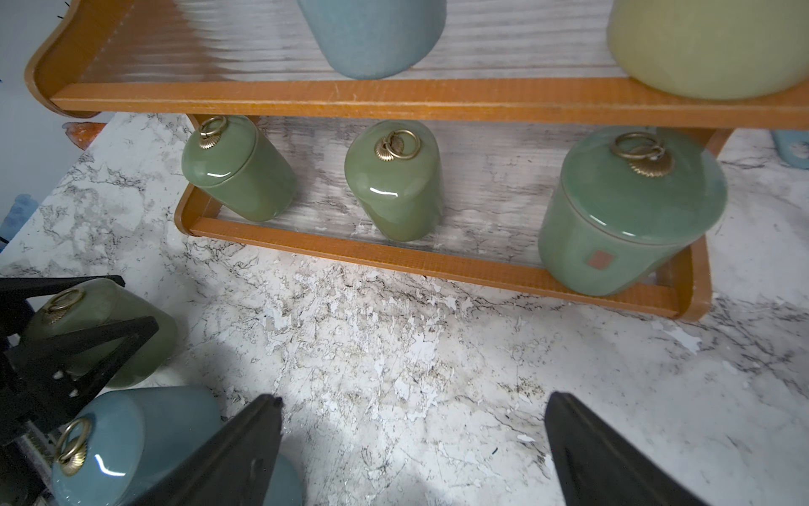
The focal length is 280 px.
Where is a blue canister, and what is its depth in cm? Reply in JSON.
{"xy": [375, 37], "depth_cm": 13.4}
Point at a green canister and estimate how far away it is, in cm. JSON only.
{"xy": [638, 197], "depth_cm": 14.9}
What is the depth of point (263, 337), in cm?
28.6
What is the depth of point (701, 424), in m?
0.200
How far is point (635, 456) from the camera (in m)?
0.066
